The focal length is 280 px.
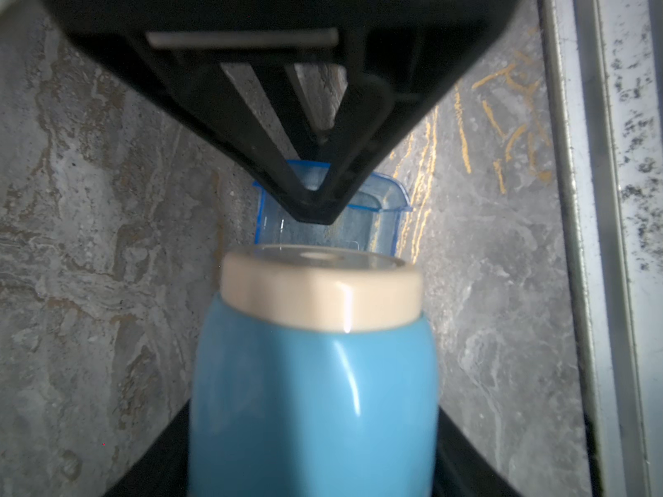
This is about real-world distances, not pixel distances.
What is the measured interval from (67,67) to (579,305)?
9.96 inches

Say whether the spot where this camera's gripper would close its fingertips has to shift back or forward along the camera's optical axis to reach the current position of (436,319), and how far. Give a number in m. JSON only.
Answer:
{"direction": "forward", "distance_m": 0.035}

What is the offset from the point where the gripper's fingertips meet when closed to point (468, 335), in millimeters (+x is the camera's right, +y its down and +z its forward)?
(69, -9, 36)

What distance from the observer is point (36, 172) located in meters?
0.118

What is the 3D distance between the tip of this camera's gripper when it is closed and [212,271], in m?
0.066

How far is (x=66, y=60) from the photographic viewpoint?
0.114 m

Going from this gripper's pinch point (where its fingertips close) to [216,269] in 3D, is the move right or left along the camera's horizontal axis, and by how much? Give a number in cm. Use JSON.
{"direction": "left", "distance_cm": 4.6}

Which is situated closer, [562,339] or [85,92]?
[85,92]

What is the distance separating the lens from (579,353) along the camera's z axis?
138mm

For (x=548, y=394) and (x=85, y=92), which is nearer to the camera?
(x=85, y=92)

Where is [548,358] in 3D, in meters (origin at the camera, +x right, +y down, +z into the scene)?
(0.098, 0.046, 0.137)

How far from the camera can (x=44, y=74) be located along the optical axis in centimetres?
11.4

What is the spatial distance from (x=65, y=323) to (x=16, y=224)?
4.9 centimetres

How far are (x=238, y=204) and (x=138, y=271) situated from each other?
55 mm

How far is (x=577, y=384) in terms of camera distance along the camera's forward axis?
139 mm

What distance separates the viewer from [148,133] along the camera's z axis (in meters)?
0.118

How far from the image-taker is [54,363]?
0.415 feet

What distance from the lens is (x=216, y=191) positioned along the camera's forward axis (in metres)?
0.122

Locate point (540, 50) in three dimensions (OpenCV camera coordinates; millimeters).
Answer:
(90, -81, 124)

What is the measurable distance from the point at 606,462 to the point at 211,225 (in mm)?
208

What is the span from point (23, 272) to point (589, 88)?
0.269 m

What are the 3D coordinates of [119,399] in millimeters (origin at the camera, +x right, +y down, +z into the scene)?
(-102, 68, 129)

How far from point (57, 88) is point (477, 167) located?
0.193 m

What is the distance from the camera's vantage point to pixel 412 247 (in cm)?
12.9
